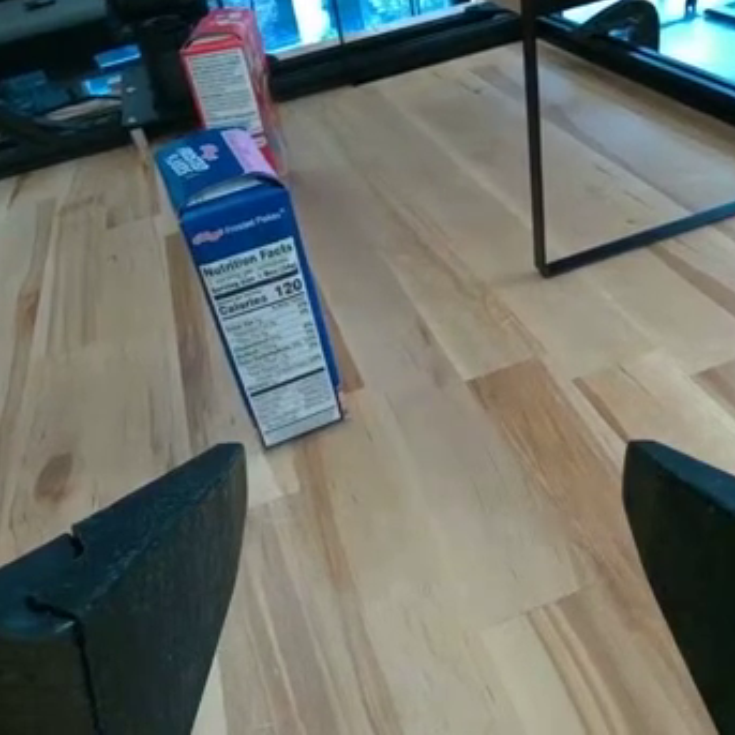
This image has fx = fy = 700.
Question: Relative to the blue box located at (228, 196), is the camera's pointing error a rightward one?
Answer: Yes.

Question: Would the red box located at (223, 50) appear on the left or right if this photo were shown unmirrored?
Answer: Left.

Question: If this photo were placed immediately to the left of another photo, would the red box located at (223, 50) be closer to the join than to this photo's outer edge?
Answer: No.

